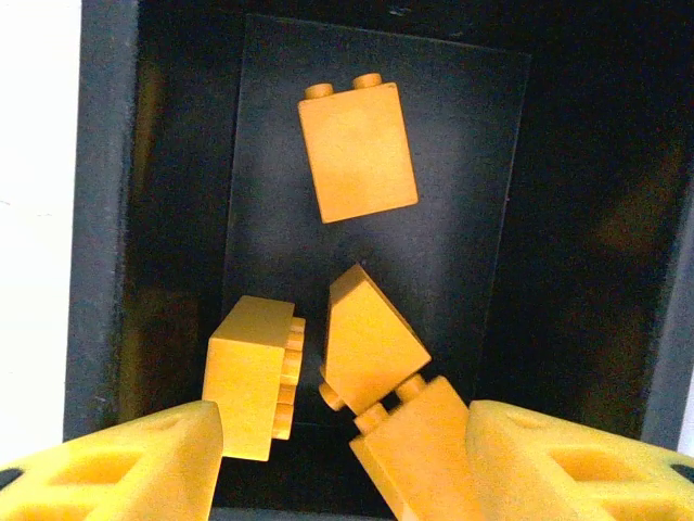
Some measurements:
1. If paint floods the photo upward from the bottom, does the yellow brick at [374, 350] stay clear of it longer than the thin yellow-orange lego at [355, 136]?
no
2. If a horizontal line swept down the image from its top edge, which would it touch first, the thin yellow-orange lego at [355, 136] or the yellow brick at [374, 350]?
the thin yellow-orange lego
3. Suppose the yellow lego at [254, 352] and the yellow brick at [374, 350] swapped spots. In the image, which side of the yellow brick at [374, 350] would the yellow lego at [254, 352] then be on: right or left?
right
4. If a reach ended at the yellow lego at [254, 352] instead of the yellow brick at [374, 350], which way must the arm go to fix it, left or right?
right
